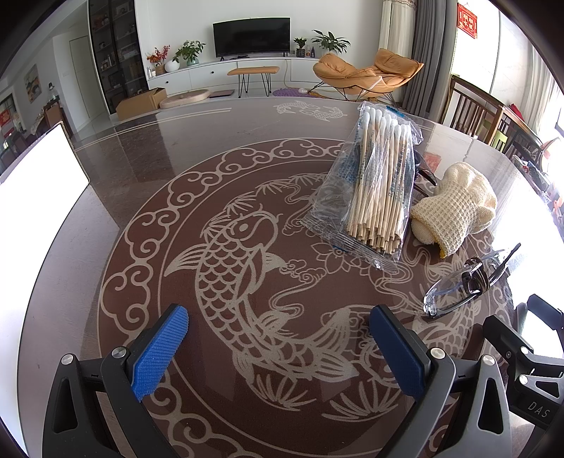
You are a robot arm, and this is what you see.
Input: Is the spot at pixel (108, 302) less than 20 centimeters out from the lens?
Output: yes
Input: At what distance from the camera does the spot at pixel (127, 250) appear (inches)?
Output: 5.5 inches
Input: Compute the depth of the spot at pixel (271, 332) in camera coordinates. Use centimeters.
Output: 10.9 centimeters
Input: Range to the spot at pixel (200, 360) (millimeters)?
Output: 99 millimeters
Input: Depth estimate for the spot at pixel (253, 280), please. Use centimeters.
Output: 12.7 centimeters
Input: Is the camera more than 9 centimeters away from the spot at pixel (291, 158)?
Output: yes
